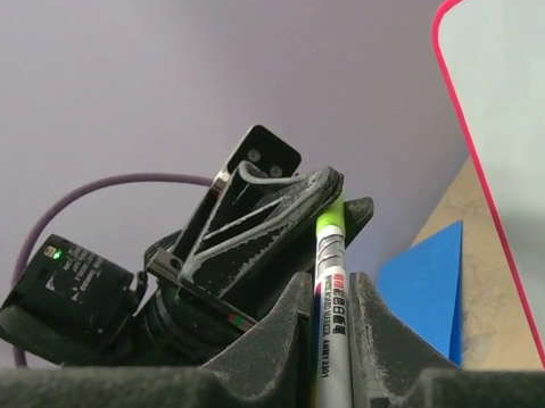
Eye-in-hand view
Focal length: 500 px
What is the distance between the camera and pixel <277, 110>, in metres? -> roughly 0.661 metres
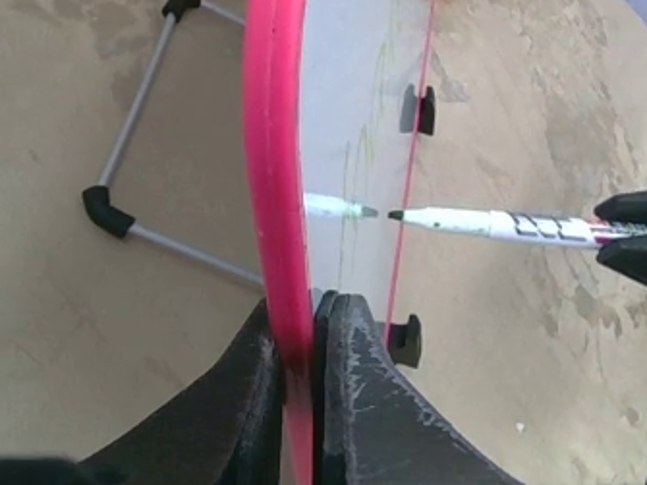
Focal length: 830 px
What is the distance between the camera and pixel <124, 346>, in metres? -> roughly 0.346 metres
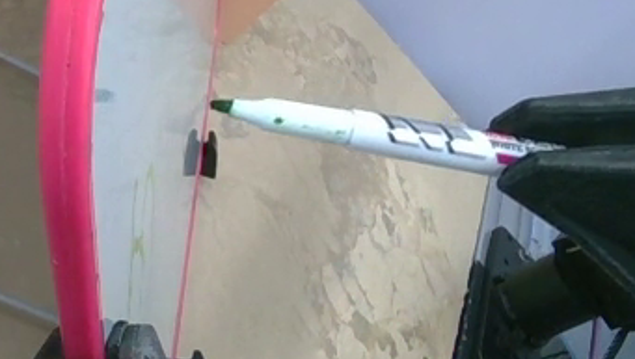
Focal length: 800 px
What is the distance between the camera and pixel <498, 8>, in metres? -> roughly 0.906 metres
